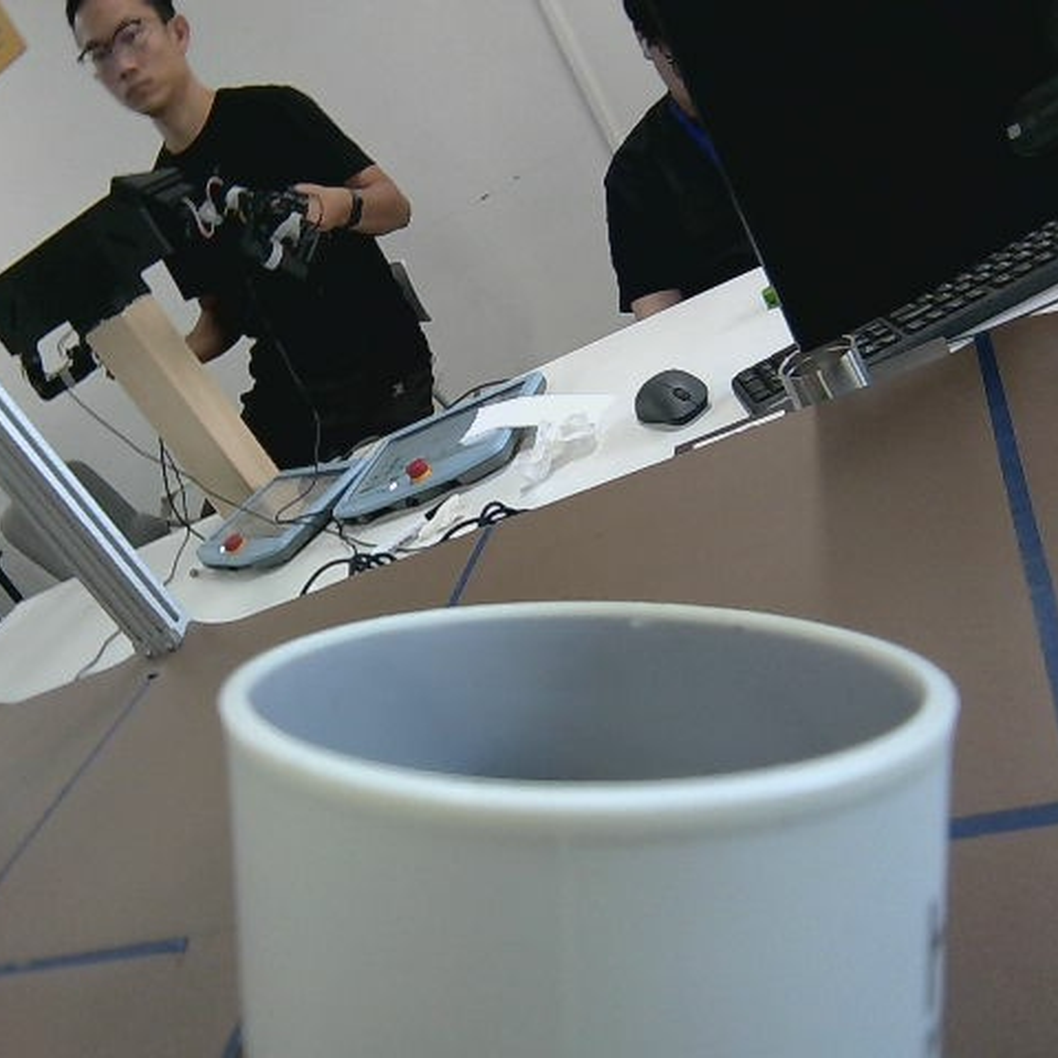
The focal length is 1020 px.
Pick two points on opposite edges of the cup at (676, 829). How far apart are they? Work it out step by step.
Physical span: about 7.7 cm
Endpoints: (234, 829), (946, 829)
Span in pixels = 946 - 234 = 712 px
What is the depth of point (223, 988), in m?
0.56
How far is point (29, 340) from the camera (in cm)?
168.6
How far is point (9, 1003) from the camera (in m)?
0.67
